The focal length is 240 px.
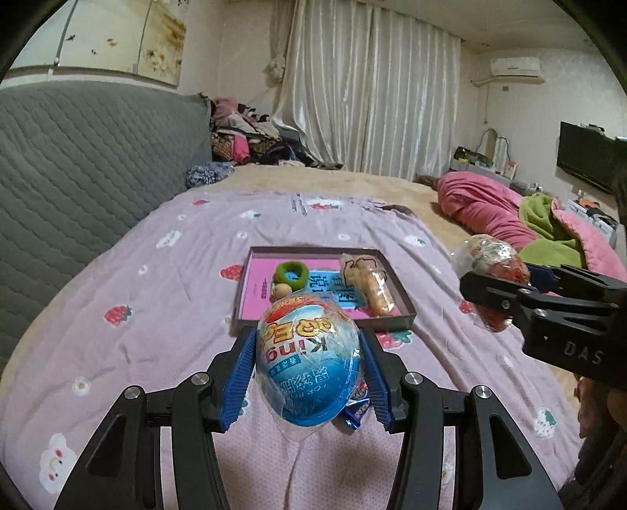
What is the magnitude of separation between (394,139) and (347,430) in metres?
2.95

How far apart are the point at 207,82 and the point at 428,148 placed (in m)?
2.66

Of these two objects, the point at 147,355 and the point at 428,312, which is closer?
the point at 147,355

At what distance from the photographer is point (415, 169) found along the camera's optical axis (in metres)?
2.68

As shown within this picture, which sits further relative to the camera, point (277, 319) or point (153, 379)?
point (153, 379)

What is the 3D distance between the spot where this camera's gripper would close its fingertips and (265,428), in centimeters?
18.7

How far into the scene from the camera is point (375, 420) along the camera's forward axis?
9.52 inches

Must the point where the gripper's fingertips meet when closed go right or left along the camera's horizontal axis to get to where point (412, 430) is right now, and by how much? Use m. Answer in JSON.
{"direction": "right", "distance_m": 0.030}

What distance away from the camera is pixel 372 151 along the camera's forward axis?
8.217 ft

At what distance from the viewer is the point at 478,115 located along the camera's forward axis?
2.23 m

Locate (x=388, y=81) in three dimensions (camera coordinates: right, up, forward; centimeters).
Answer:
(90.7, 213.4, 204.8)

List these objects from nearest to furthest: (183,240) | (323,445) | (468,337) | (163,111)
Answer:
(323,445)
(468,337)
(183,240)
(163,111)

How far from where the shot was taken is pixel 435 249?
65.0cm

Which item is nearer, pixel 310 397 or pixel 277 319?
pixel 310 397

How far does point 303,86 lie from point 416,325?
263.7cm

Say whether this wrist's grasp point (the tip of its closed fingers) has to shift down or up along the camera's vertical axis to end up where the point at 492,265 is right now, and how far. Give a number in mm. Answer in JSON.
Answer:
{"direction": "up", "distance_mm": 37}

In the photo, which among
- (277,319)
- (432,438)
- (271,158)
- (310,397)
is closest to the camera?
(432,438)

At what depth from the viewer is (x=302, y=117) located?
7.341 feet

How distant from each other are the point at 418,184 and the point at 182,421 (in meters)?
1.83

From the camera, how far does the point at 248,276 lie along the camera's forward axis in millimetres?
481

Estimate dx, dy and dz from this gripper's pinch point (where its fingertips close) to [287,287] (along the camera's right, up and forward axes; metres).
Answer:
(-0.039, 0.001, 0.300)

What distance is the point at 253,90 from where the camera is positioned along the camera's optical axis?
2.08 meters

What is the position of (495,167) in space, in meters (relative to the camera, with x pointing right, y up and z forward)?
(2.619, 1.430, 2.445)

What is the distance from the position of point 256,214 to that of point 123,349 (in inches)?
22.55

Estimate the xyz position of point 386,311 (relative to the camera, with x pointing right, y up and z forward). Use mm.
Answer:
(133, -74, 397)

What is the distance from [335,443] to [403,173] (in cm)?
304.9

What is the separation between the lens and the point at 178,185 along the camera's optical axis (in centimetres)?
104.8
